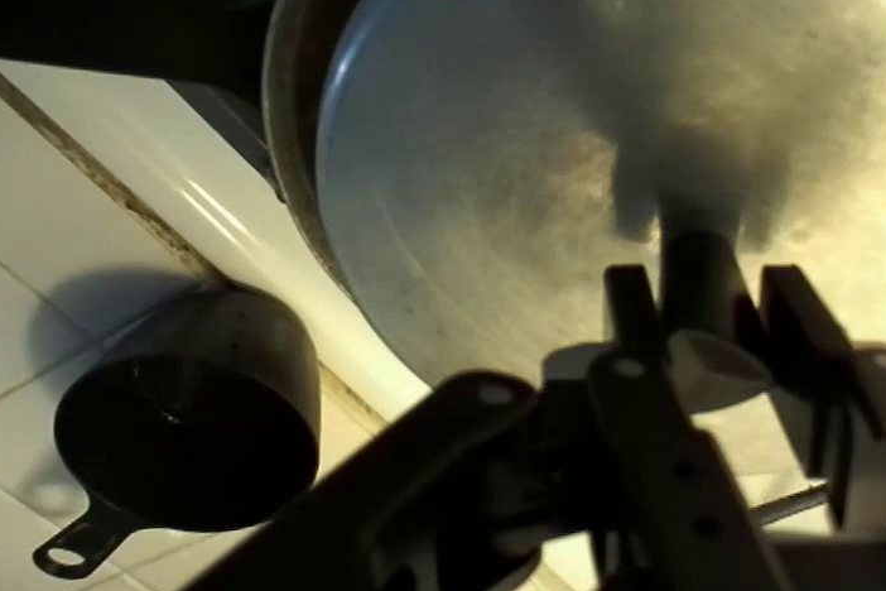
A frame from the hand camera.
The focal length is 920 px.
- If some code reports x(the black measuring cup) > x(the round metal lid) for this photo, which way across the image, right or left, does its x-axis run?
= left
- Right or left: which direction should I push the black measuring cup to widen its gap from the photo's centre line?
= left
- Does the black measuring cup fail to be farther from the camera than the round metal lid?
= no
